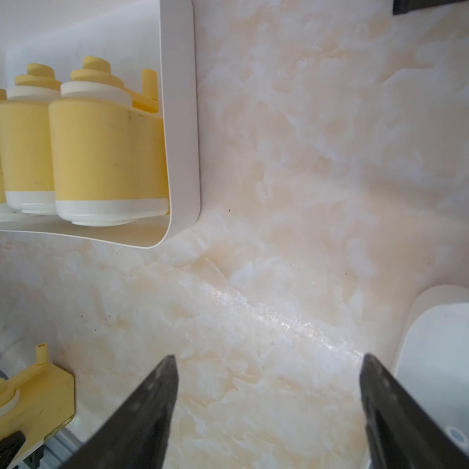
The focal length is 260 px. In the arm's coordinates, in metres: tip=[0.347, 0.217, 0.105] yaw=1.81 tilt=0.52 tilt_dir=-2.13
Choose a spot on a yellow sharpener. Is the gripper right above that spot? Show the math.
Yellow sharpener: pixel (25, 403)
Spot straight below the gripper: (322, 291)
Offset right in the image ≈ -0.284 m
Offset up in the image ≈ -0.130 m
Image right, in the arm's axes = (cos(yaw), sin(yaw)) = (cos(1.81), sin(1.81)) = (-0.237, 0.972)
Image up, in the arm's axes = (-sin(yaw), cos(yaw)) = (-0.972, -0.237)
Move = offset right · image right + offset up · image up = -0.284 · (-0.237, 0.972) + (-0.130) · (-0.972, -0.237) = (0.194, -0.245) m
Goal = tip + move = (0.347, 0.217) + (0.194, -0.245) = (0.541, -0.028) m
Distance to move = √(0.194² + (-0.245)²) = 0.313 m
Lined up (within 0.02 m)? 0.313 ≥ 0.02, so no
